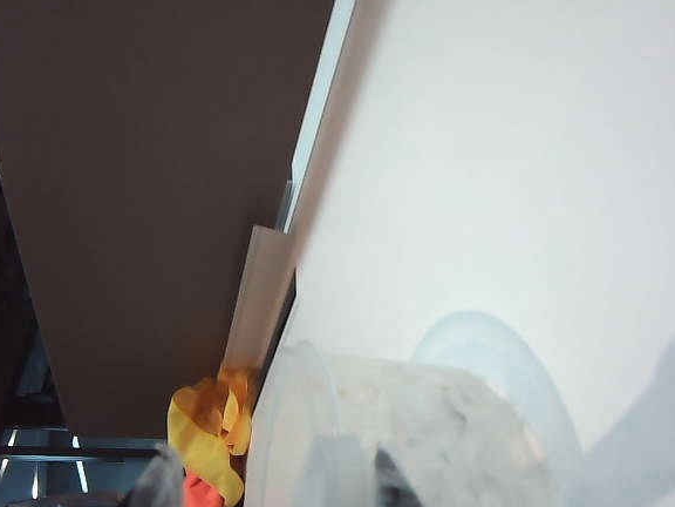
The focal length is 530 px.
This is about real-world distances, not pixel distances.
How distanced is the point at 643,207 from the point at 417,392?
0.092 meters

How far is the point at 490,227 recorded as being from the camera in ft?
0.729

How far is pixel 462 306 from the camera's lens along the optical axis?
235mm

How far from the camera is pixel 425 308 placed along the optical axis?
0.893 feet

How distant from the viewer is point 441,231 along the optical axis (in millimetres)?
267

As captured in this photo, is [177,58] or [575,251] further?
[177,58]

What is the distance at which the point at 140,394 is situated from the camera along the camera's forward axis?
1.040m

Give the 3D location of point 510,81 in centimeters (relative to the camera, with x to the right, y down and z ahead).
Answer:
(7.2, -7.1, 22.3)

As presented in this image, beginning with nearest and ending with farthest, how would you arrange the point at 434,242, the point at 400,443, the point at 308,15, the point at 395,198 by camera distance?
the point at 400,443 → the point at 434,242 → the point at 395,198 → the point at 308,15

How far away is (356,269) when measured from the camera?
40.0cm

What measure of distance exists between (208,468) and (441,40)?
0.772 meters

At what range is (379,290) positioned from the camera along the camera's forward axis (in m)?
0.347

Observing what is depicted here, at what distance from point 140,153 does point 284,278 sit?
24.6cm

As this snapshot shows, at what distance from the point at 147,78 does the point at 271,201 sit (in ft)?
0.685

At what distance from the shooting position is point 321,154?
0.579 m

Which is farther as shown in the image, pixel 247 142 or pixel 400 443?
pixel 247 142

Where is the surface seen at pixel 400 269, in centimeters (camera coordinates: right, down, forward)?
(3.7, 0.9, 31.5)

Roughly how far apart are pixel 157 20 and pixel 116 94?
9.5 cm

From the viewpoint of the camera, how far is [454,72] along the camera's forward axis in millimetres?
277

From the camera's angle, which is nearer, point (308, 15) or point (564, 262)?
point (564, 262)

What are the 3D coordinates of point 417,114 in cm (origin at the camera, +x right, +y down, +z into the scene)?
(4.8, -8.3, 31.8)

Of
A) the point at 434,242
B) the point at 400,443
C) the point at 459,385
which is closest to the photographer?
the point at 400,443

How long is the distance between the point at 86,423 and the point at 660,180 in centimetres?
121.4
